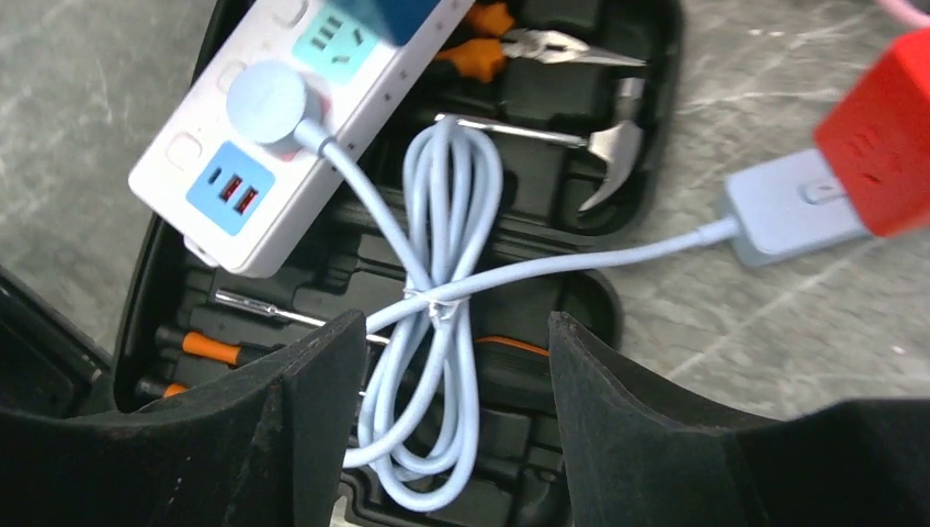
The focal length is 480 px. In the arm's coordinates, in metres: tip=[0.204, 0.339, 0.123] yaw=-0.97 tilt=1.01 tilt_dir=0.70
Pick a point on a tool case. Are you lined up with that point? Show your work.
Tool case: pixel (340, 273)
Where the gripper would land if it went straight down: (493, 321)
Error right in the image ≈ -0.081 m
Error up in the image ≈ 0.025 m
Image right, in the arm's axes = (cos(yaw), sin(yaw)) = (cos(-0.97), sin(-0.97)) = (0.565, -0.825)
Image up, in the arm's axes = (-sin(yaw), cos(yaw)) = (0.825, 0.565)
Move = error right × image right + error up × image up = -0.081 × (0.565, -0.825) + 0.025 × (0.825, 0.565) = (-0.025, 0.081) m
Target = tip + move = (0.204, 0.339) + (-0.025, 0.081) = (0.179, 0.420) m
Distance to move = √((-0.025)² + 0.081²) = 0.085 m
Lined up (within 0.02 m)? 0.085 ≥ 0.02, so no
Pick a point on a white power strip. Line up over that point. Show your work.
White power strip: pixel (240, 194)
Where the gripper would land if it went straight down: (493, 321)
Error right in the image ≈ -0.108 m
Error up in the image ≈ 0.057 m
Image right, in the arm's axes = (cos(yaw), sin(yaw)) = (cos(-0.97), sin(-0.97)) = (0.565, -0.825)
Image up, in the arm's axes = (-sin(yaw), cos(yaw)) = (0.825, 0.565)
Move = error right × image right + error up × image up = -0.108 × (0.565, -0.825) + 0.057 × (0.825, 0.565) = (-0.014, 0.121) m
Target = tip + move = (0.204, 0.339) + (-0.014, 0.121) = (0.190, 0.460) m
Distance to move = √((-0.014)² + 0.121²) = 0.122 m
Lined up before the move (within 0.02 m)? 0.122 ≥ 0.02, so no
